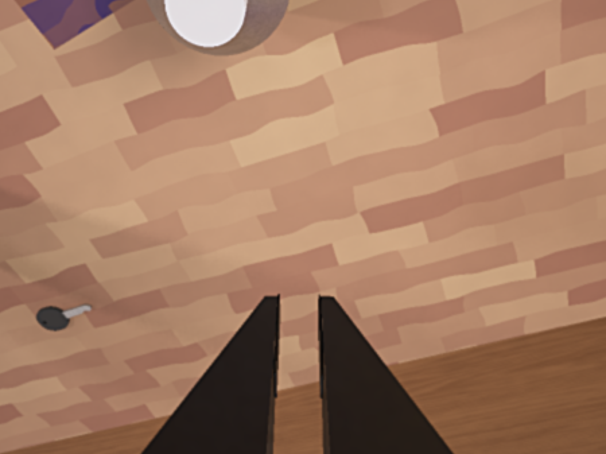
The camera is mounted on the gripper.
Operator: What's the depth of the key at (58, 315) in this frame?
Robot: about 48.5 centimeters
Operator: Tell me: point (20, 23) or point (376, 206), which is nearer the camera?
Robot: point (20, 23)
Operator: Quick one: point (599, 303) nearer the lens than point (579, 186)?
Robot: no
Operator: Camera-to-point (198, 204) range?
Robot: about 42.4 centimeters
Operator: Could you estimate how far point (568, 159) is from the camera?
Robot: about 40.9 centimeters
Operator: Depth to point (453, 387), please.
Robot: about 181.0 centimeters
Operator: What's the distance between point (20, 23) and the key at (58, 315)?
Robot: about 25.2 centimeters
